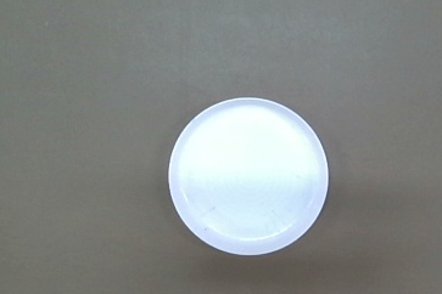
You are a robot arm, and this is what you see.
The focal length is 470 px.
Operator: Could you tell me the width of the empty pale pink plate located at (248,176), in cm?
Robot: 18.3 centimetres
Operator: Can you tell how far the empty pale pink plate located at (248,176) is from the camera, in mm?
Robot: 552 millimetres
